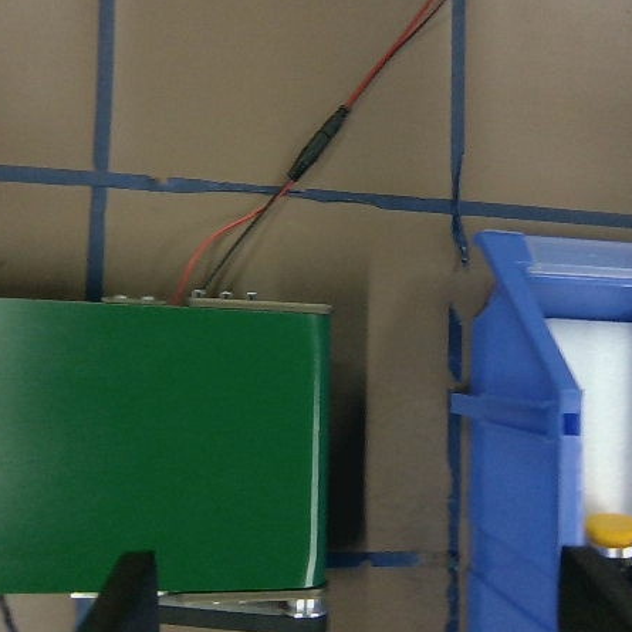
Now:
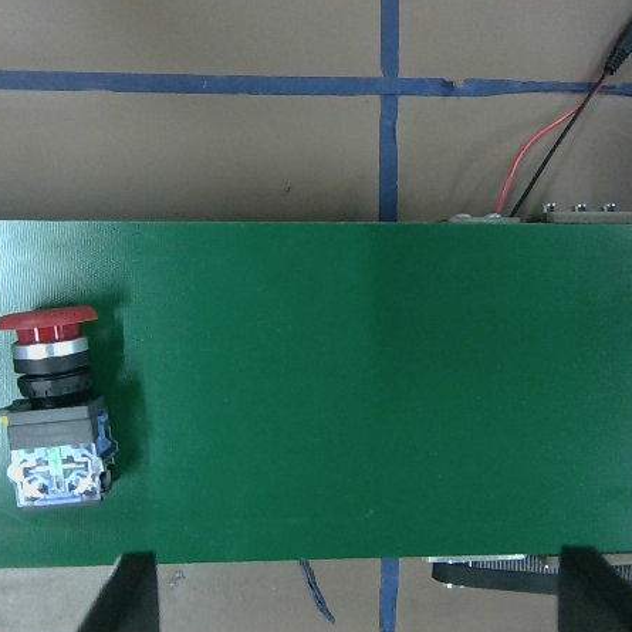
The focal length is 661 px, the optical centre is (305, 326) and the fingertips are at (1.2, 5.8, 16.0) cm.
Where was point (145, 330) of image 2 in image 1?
out of view
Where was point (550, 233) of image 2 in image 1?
[187, 316]
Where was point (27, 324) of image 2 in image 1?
out of view
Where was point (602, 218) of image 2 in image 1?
[235, 304]
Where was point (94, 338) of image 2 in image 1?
out of view
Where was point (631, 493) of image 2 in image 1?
[261, 539]
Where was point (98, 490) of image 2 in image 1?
out of view
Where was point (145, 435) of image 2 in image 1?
out of view
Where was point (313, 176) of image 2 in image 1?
[25, 254]
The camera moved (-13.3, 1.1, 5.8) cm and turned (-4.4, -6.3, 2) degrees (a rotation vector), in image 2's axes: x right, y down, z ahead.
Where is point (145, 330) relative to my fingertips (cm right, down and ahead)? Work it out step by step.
In image 1: out of view, so can't triangulate
Depth by eye ≈ 28.8 cm
Right of the camera = (x − centre x) × depth / focal length = (145 − 305) × 28.8 / 661 = -7.0 cm
Down from the camera = (y − centre y) × depth / focal length = (330 − 326) × 28.8 / 661 = 0.2 cm
Offset = (right, down, depth) − fingertips = (-7.0, 0.2, 28.8) − (1.2, 5.8, 16.0) = (-8.2, -5.6, 12.8) cm
Between the fingers? no
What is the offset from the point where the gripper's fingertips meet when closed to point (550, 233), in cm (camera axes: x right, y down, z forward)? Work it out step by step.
In image 1: (187, 316)
Lens distortion: small
With the camera's turn undone = (187, 316) rotated by (4.4, 6.3, -2) degrees = (259, 268)
Disparity in x = 259 − 550 = -291 px
Pixels from centre = 259 − 305 = -46 px
Depth = (focal length × move right − pixels from centre × move ahead) / disparity = (661 × (-13.3) − (-46) × 5.8) / (-291) = (-8791.3 − (-266.8)) / (-291) = -8524.5 / (-291) = 29.3 cm
Right of the camera = (x − centre x) × depth / focal length = (550 − 305) × 29.3 / 661 = 10.9 cm
Down from the camera = (y − centre y) × depth / focal length = (233 − 326) × 29.3 / 661 = -4.1 cm
Offset = (right, down, depth) − fingertips = (10.9, -4.1, 29.3) − (1.2, 5.8, 16.0) = (9.7, -9.9, 13.3) cm
Between the fingers? no
